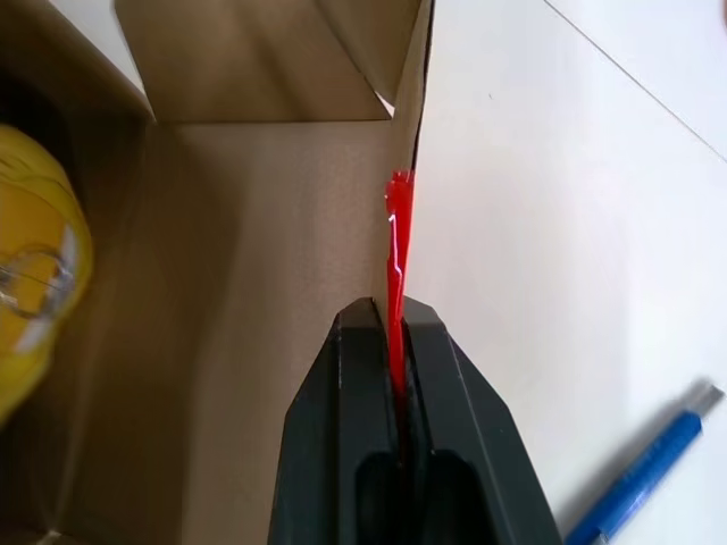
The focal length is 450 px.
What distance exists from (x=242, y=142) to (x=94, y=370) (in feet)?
0.32

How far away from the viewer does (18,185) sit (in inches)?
4.90

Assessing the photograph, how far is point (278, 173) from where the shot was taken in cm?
17.2

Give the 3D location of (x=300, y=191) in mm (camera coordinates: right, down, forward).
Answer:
(-21, -30, 170)

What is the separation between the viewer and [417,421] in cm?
6.1

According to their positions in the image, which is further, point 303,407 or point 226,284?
point 226,284

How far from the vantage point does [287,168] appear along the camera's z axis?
0.17 metres

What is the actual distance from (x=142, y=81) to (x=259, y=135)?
0.04m

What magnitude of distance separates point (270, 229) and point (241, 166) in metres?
0.03

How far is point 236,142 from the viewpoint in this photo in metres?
0.17

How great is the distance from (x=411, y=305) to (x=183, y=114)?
138 mm

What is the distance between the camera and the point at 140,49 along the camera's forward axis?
145 mm

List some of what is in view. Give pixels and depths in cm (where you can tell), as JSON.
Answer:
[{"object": "box", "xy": [206, 285]}, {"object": "red tape", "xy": [397, 243], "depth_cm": 7.5}]

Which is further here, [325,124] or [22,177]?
[325,124]

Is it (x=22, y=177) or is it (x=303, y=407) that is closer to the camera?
(x=303, y=407)

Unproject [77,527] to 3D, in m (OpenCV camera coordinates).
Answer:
(-0.090, 0.083, 0.144)

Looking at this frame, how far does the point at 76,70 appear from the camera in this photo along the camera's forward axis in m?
0.15

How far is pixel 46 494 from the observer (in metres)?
0.15
